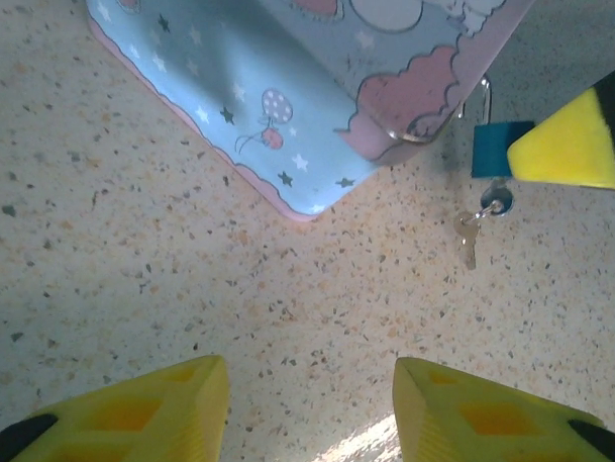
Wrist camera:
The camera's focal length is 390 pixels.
Operator: At what distance from the camera does the padlock appear? Reply in plain English.
Robot: The distance between the camera and the padlock comes out to 17.2 centimeters.
Operator: Say how far pixel [554, 275] is from pixel [613, 106]. Reply in plain English.
Robot: Pixel [554, 275] and pixel [613, 106] sit about 12.1 centimeters from each other.
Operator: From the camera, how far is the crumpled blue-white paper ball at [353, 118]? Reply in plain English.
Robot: I can't answer that: there isn't a crumpled blue-white paper ball in the photo.
Operator: i need the depth for pixel [273, 154]
Reply in plain English.
Robot: Pixel [273, 154] has a depth from the camera of 13.6 centimeters.
